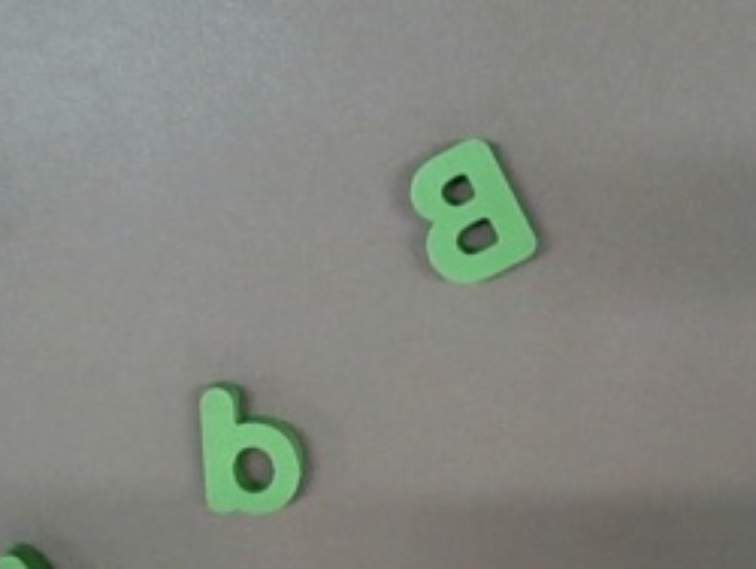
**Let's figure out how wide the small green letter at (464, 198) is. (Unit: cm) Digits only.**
2.2

